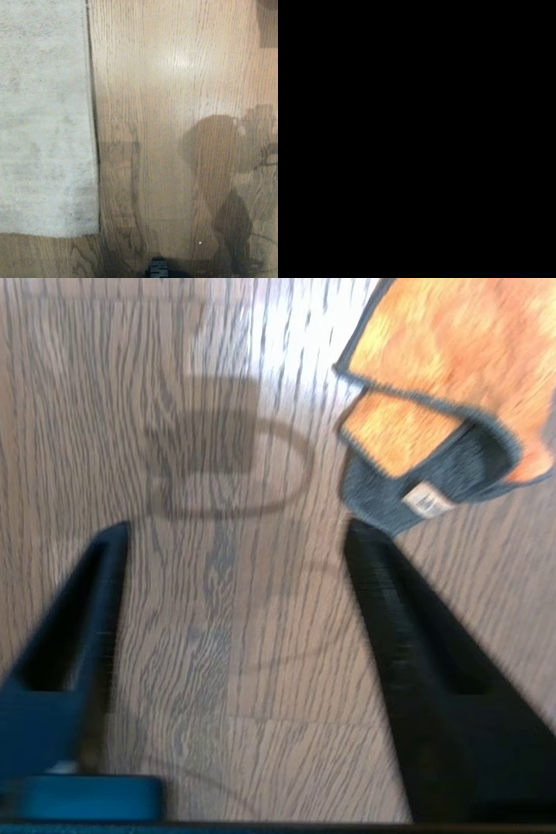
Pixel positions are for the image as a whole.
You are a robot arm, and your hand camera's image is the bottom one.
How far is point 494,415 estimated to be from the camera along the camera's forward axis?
0.253 meters

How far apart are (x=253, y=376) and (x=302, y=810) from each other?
37.0cm

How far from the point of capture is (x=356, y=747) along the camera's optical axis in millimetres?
421

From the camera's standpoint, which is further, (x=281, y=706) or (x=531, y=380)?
(x=281, y=706)

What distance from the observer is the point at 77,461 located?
0.976 feet

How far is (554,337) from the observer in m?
0.258

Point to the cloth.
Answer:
(468, 348)

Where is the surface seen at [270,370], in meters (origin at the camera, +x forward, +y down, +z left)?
(0.289, -0.108, 0.006)

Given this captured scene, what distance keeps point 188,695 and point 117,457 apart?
0.635 feet

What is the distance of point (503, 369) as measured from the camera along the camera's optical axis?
10.02 inches

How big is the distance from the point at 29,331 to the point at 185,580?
18.2cm

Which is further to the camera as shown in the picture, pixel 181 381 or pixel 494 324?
pixel 181 381

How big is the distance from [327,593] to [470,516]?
103 millimetres

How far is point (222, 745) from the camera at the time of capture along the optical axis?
40.9 centimetres

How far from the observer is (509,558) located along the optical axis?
0.358m

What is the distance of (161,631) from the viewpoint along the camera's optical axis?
0.357m

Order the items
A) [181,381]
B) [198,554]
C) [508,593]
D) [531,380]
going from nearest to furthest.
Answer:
1. [531,380]
2. [181,381]
3. [198,554]
4. [508,593]

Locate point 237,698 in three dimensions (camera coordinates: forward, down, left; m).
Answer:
(0.390, 0.112, 0.033)
